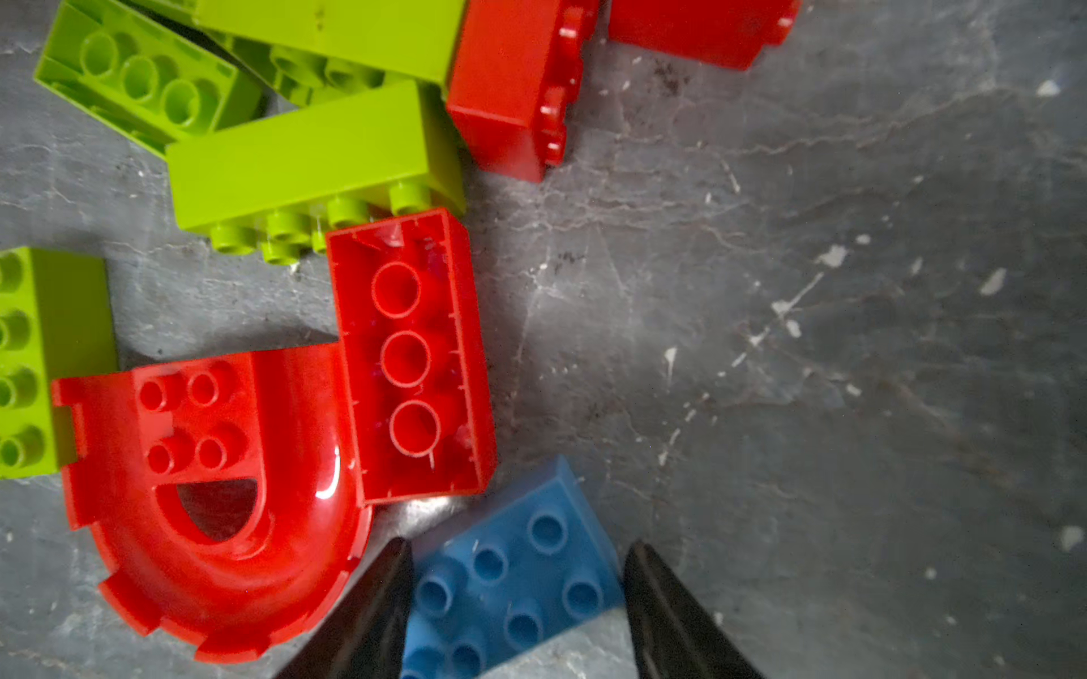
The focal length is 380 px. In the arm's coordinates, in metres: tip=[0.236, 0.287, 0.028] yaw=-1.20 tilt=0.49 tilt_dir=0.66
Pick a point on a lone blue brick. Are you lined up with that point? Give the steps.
Lone blue brick: pixel (511, 581)
Where the gripper would land: (519, 556)
Error right in the image: about -0.001 m
Error up in the image: about -0.004 m
Image right, in the arm's axes = (cos(yaw), sin(yaw)) = (cos(-1.20), sin(-1.20)) = (0.362, -0.932)
Image up, in the arm's axes = (-sin(yaw), cos(yaw)) = (0.932, 0.362)
Move = error right * image right + error up * image up = -0.001 * (0.362, -0.932) + (-0.004) * (0.932, 0.362) = (-0.004, -0.001) m
Target = tip + move = (0.236, 0.287) + (-0.004, -0.001) = (0.232, 0.286) m
Length of the move = sqrt((-0.004)^2 + (-0.001)^2) = 0.004 m
Lined up (within 0.02 m)? 0.004 < 0.02, so yes
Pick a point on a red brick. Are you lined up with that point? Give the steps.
Red brick: pixel (412, 359)
Where the gripper would land: (519, 556)
Error right in the image: about -0.027 m
Error up in the image: about 0.046 m
Image right, in the arm's axes = (cos(yaw), sin(yaw)) = (cos(-1.20), sin(-1.20)) = (0.362, -0.932)
Image up, in the arm's axes = (-sin(yaw), cos(yaw)) = (0.932, 0.362)
Move = error right * image right + error up * image up = -0.027 * (0.362, -0.932) + 0.046 * (0.932, 0.362) = (0.033, 0.042) m
Target = tip + move = (0.236, 0.287) + (0.033, 0.042) = (0.269, 0.329) m
Length of the move = sqrt(0.033^2 + 0.042^2) = 0.053 m
Lined up (within 0.02 m)? 0.053 >= 0.02, so no
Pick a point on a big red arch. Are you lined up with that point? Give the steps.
Big red arch: pixel (235, 588)
Where the gripper would land: (519, 556)
Error right in the image: about -0.085 m
Error up in the image: about -0.018 m
Image right, in the arm's axes = (cos(yaw), sin(yaw)) = (cos(-1.20), sin(-1.20)) = (0.362, -0.932)
Image up, in the arm's axes = (-sin(yaw), cos(yaw)) = (0.932, 0.362)
Move = error right * image right + error up * image up = -0.085 * (0.362, -0.932) + (-0.018) * (0.932, 0.362) = (-0.048, 0.073) m
Target = tip + move = (0.236, 0.287) + (-0.048, 0.073) = (0.188, 0.360) m
Length of the move = sqrt((-0.048)^2 + 0.073^2) = 0.087 m
Lined up (within 0.02 m)? 0.087 >= 0.02, so no
